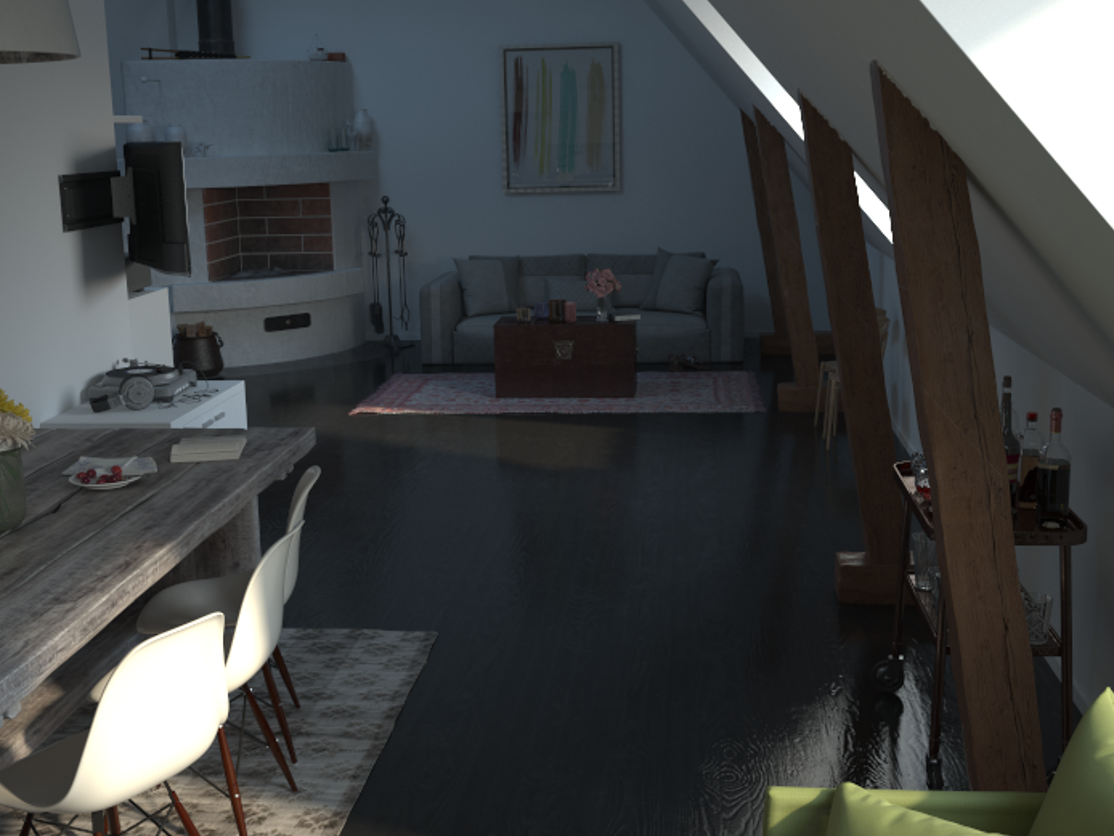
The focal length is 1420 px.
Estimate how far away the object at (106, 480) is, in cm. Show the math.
Edge pixels: (68, 478), (139, 479)
Physical size ≈ 20.3 cm
Apparent size = √((139 − 68)² + (479 − 478)²) = 71 px
Depth = focal length × physical size ÷ apparent size = 1420 × 20.3 ÷ 71 = 406.0 cm
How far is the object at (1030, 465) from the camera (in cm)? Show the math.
Edge pixels: (1034, 411), (1028, 503)
Physical size ≈ 24.9 cm
Apparent size = √((1034 − 1028)² + (503 − 411)²) = 92 px
Depth = focal length × physical size ÷ apparent size = 1420 × 24.9 ÷ 92 = 384.3 cm
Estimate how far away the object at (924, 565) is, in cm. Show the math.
Edge pixels: (919, 532), (927, 591)
Physical size ≈ 17.3 cm
Apparent size = √((927 − 919)² + (591 − 532)²) = 60 px
Depth = focal length × physical size ÷ apparent size = 1420 × 17.3 ÷ 60 = 409.4 cm
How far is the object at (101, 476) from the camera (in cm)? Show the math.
Edge pixels: (69, 479), (125, 475)
Physical size ≈ 15.9 cm
Apparent size = √((125 − 69)² + (479 − 475)²) = 56 px
Depth = focal length × physical size ÷ apparent size = 1420 × 15.9 ÷ 56 = 403.2 cm
